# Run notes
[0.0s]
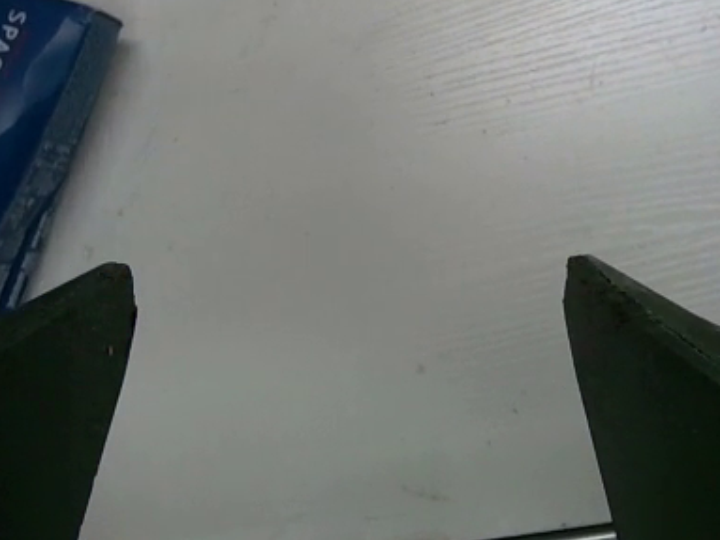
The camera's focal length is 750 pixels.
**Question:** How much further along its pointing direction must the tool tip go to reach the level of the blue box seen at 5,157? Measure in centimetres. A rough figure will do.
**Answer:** around 15 centimeters

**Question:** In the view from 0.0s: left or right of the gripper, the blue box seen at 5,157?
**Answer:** left

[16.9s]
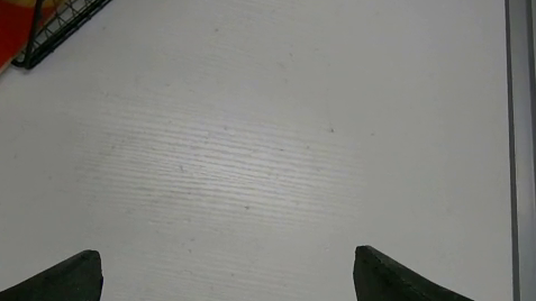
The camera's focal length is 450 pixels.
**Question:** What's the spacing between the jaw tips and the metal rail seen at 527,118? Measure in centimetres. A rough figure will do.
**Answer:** around 41 centimeters

